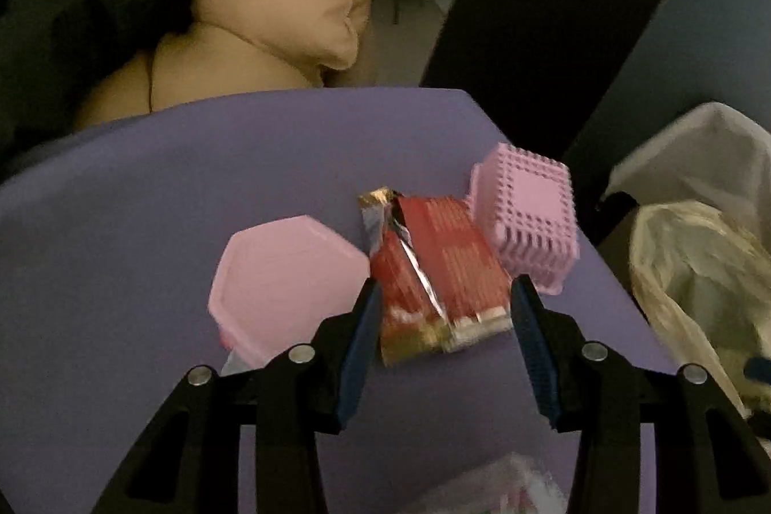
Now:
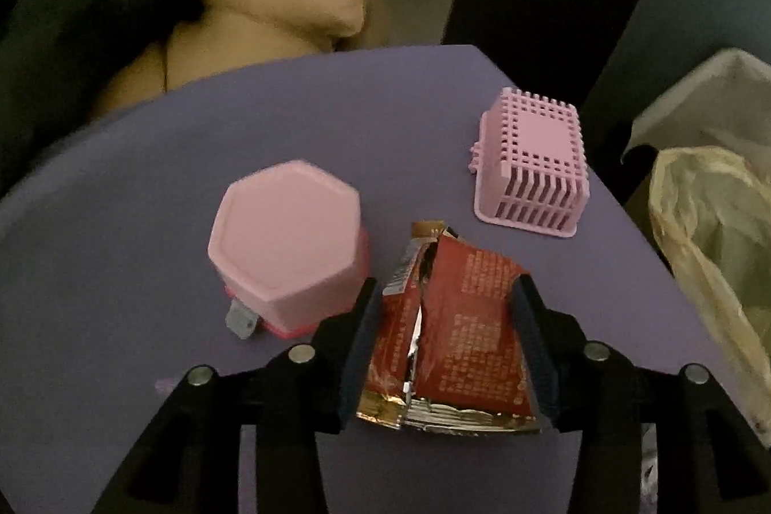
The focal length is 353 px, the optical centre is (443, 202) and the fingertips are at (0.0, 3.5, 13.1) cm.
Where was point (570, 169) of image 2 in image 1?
[561, 230]
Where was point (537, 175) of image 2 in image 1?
[530, 236]
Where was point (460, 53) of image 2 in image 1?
[451, 99]
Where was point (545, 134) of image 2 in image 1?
[538, 194]
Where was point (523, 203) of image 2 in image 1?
[515, 263]
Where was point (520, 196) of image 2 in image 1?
[512, 256]
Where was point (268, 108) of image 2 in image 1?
[260, 144]
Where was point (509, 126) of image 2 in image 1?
[504, 185]
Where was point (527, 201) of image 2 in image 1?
[519, 261]
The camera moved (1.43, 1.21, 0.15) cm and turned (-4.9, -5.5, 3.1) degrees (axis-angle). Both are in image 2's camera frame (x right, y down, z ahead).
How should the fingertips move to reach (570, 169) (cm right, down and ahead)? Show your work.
In image 1: (561, 230)
Lens distortion: small
Corrected for the turn = (561, 230) rotated by (4.9, 5.5, -3.1) degrees = (600, 193)
Shift in x = 600 - 570 = 30 px
Pixels from centre = 600 - 443 = 157 px
Depth = (focal length * move right - pixels from centre * move ahead) / shift = (353 * 1.43 - 157 * 0.15) / 30 = (504.79 - 23.55) / 30 = 481.24 / 30 = 16.0 cm
Right of the camera ≈ 6.1 cm
Down from the camera ≈ -1.6 cm
Offset = (right, down, depth) - fingertips = (6.1, -1.6, 16.0) - (0.0, 3.5, 13.1) = (6.1, -5.1, 2.9) cm
Would the fingertips close on that exact spot? no
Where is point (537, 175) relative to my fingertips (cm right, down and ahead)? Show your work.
In image 1: (530, 236)
Lens distortion: small
Corrected for the turn = (530, 236) rotated by (4.9, 5.5, -3.1) degrees = (567, 200)
Shift in x = 567 - 537 = 30 px
Pixels from centre = 567 - 443 = 124 px
Depth = (focal length * move right - pixels from centre * move ahead) / shift = (353 * 1.43 - 124 * 0.15) / 30 = (504.79 - 18.6) / 30 = 486.19 / 30 = 16.2 cm
Right of the camera = (x - centre x) * depth / focal length = (537 - 443) * 16.2 / 353 = 4.3 cm
Down from the camera = (y - centre y) * depth / focal length = (175 - 202) * 16.2 / 353 = -1.2 cm
Offset = (right, down, depth) - fingertips = (4.3, -1.2, 16.2) - (0.0, 3.5, 13.1) = (4.3, -4.7, 3.1) cm
Would the fingertips close on that exact spot? no
